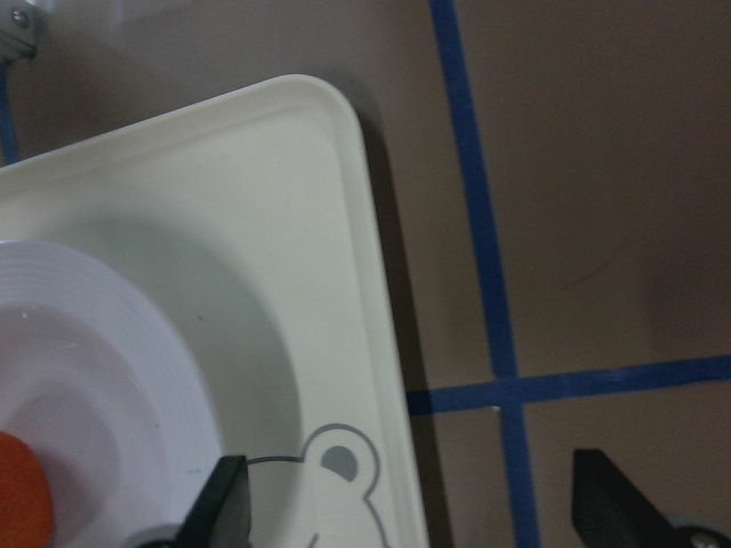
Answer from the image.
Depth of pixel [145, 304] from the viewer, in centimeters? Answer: The depth is 22.1 cm.
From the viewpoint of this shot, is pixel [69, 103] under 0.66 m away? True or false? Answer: true
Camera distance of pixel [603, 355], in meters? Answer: Maybe 0.201 m.
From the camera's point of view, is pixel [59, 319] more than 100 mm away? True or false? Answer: true
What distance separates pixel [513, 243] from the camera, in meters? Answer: Somewhere near 0.211 m.
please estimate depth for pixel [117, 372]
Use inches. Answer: Around 9.9 in.
